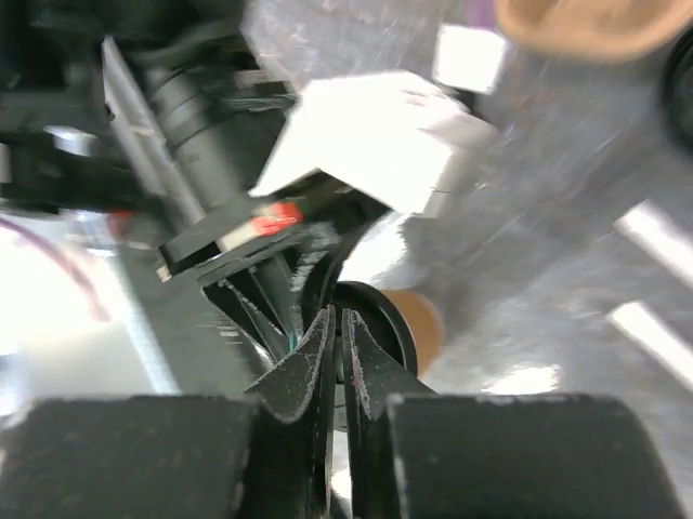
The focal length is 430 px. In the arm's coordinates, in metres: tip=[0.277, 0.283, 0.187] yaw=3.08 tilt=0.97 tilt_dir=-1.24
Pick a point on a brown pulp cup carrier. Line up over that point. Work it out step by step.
Brown pulp cup carrier: at (612, 31)
Spot straight below the gripper: (339, 319)
Offset right in the image ≈ 0.091 m
Offset up in the image ≈ 0.142 m
Image right, in the arm's axes = (cos(yaw), sin(yaw)) = (cos(3.08), sin(3.08)) = (-0.998, 0.062)
Image up, in the arm's axes = (-sin(yaw), cos(yaw)) = (-0.062, -0.998)
Move = offset right × image right + offset up × image up = 0.091 × (-0.998, 0.062) + 0.142 × (-0.062, -0.998) = (-0.100, -0.136) m
Target = tip + move = (0.277, 0.283) + (-0.100, -0.136) = (0.177, 0.147) m
Distance to move = √((-0.100)² + (-0.136)²) = 0.169 m
Lined up already (within 0.02 m)? 0.169 ≥ 0.02, so no
